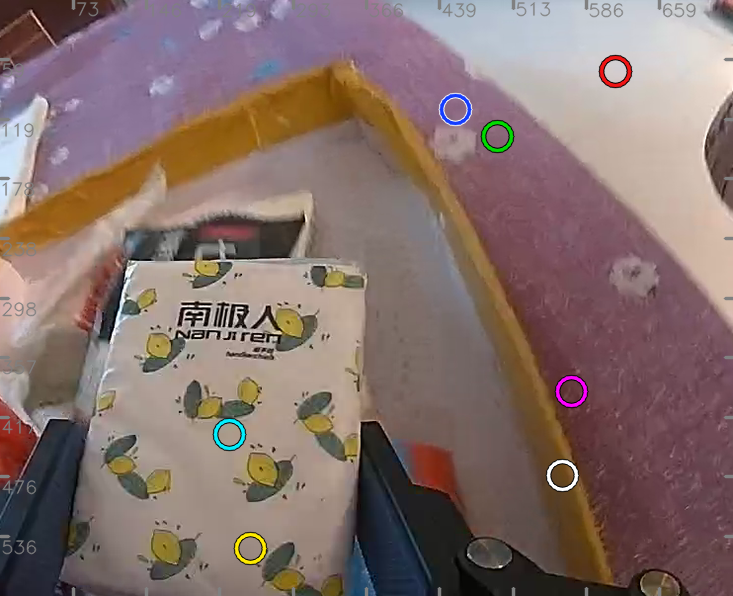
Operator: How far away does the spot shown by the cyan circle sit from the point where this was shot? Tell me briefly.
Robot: It's roughly 10.5 centimetres from the lens.
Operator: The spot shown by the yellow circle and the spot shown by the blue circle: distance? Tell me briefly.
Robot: approx 24.7 centimetres
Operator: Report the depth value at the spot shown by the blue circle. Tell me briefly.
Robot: 29.2 centimetres from the camera.
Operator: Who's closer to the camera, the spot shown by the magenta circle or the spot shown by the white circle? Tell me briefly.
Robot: The spot shown by the white circle, it seems.
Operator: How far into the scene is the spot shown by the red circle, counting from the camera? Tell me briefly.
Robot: About 141.0 centimetres from the camera.
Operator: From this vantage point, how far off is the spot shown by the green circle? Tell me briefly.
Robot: The depth is 27.0 centimetres.
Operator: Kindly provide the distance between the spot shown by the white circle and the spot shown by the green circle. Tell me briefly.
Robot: Estimated: 17.6 centimetres.
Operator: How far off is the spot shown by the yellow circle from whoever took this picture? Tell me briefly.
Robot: Looks like 9.7 centimetres.
